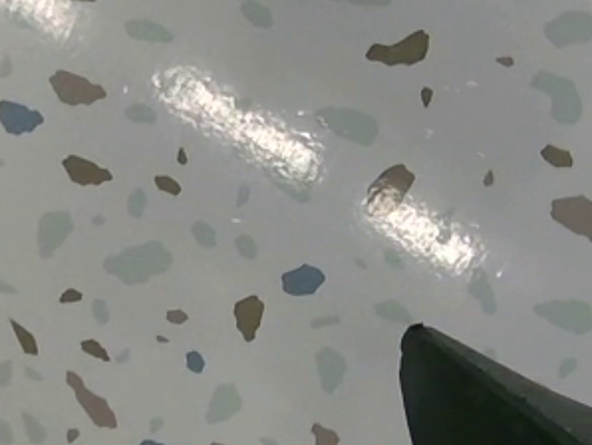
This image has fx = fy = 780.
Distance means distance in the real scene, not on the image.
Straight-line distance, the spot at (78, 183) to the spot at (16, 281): 0.053 m.
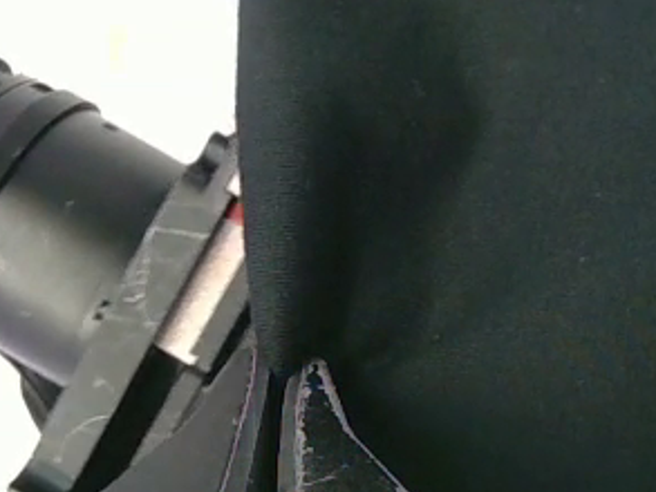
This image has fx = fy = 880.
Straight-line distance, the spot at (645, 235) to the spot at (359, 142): 0.055 m.
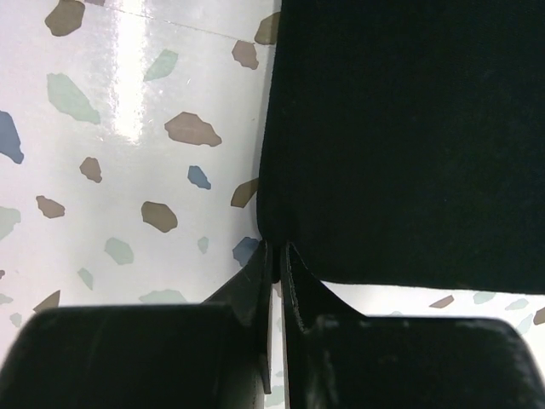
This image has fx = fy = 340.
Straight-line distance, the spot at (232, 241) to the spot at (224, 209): 0.016 m.
